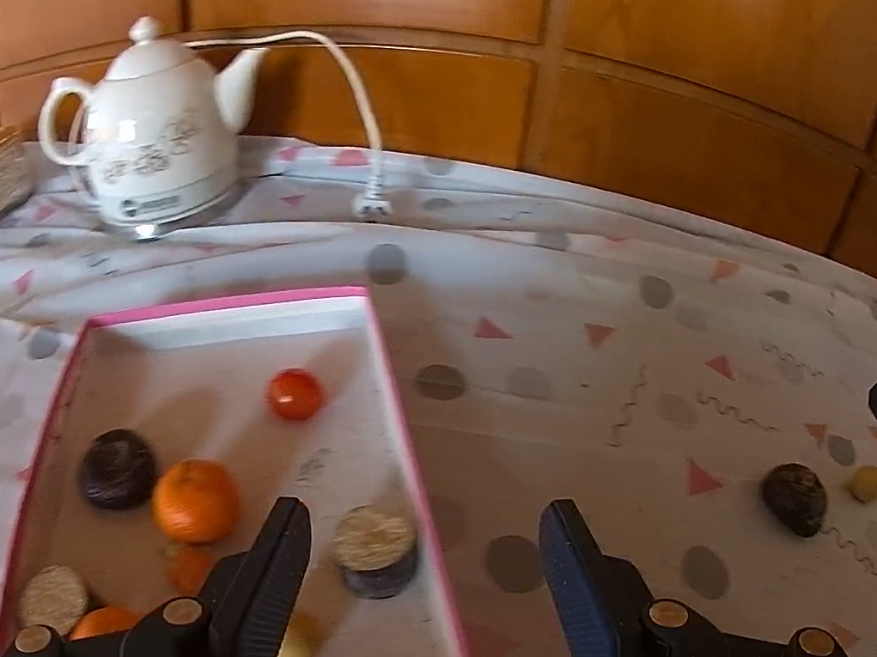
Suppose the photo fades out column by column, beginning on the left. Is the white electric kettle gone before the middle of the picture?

yes

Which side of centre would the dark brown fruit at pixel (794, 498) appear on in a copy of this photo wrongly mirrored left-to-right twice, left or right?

right

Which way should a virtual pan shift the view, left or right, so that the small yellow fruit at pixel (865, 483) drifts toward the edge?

left

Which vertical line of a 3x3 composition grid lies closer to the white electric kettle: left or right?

left

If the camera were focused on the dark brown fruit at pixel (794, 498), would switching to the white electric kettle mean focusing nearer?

no

